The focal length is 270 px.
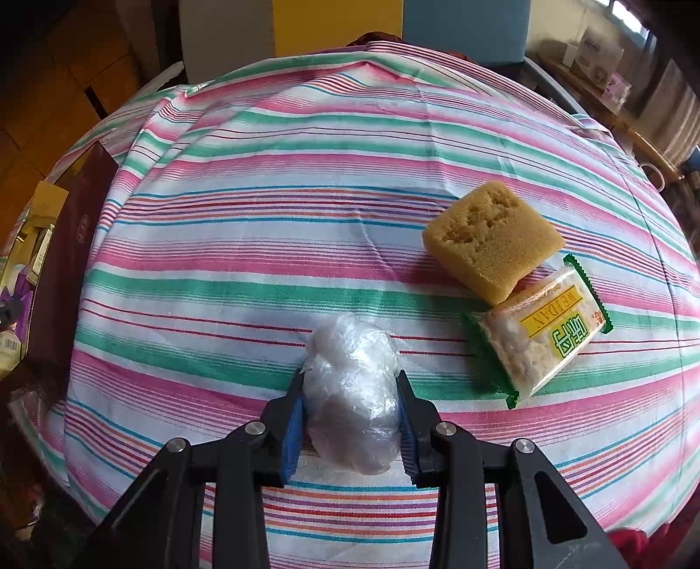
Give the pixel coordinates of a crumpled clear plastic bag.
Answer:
(350,390)

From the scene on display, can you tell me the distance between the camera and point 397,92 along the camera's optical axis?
231mm

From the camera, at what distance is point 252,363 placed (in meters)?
0.133

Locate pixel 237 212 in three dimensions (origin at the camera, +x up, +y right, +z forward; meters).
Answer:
(0.066, -0.078, 0.170)

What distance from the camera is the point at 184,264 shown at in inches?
6.11

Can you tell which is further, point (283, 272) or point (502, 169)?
point (502, 169)

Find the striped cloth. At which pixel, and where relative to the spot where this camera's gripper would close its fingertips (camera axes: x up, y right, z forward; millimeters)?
(263, 245), offset (74, -54, 30)

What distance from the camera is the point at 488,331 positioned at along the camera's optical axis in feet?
0.405

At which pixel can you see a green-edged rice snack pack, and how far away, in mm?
[540, 331], 115 mm

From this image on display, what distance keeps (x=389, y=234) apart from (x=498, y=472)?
0.140m

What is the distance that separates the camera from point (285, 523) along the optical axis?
10.0cm

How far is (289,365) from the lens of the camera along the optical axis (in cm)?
13.3

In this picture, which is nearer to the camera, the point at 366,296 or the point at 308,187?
the point at 366,296

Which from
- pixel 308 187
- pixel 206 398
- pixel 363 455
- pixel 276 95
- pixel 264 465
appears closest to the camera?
pixel 264 465

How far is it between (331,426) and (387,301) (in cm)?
7.4

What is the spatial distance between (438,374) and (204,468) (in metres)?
0.114

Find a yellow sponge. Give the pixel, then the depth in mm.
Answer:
[492,239], 126 mm

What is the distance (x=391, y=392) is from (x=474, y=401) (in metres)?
0.057

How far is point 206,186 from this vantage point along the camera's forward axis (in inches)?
7.11

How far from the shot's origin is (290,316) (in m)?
0.143

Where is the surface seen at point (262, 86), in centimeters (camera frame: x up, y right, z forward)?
(27.3, -10.6, 23.8)
